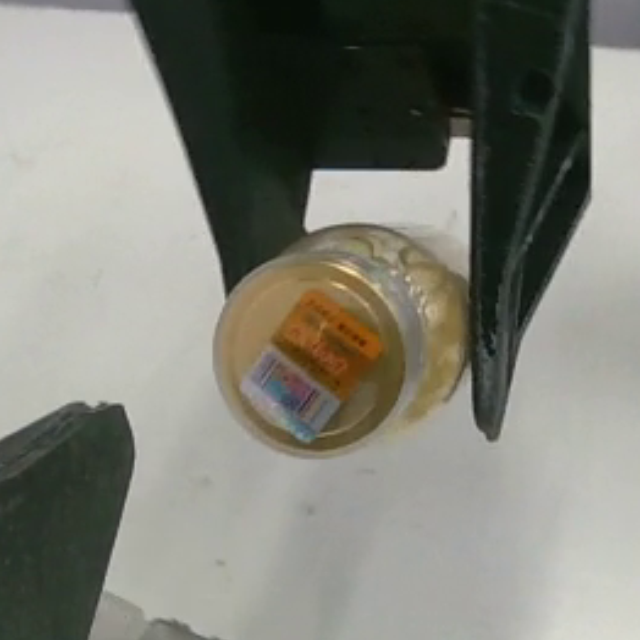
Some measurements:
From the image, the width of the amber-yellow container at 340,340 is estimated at 5cm.
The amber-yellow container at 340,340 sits 18cm from the camera.
